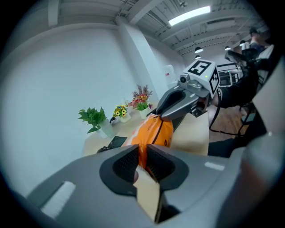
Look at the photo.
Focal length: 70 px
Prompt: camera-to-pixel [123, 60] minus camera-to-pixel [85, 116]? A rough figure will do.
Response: about 25 inches

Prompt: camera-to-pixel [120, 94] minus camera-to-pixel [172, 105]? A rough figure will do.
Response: about 35 inches

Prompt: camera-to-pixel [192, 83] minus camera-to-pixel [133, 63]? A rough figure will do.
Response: about -41 inches

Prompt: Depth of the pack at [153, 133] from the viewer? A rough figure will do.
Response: about 5 inches

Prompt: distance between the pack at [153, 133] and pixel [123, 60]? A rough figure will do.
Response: about 57 inches

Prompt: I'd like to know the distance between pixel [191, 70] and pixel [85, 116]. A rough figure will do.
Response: about 25 inches

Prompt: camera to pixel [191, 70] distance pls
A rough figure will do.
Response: about 6 inches

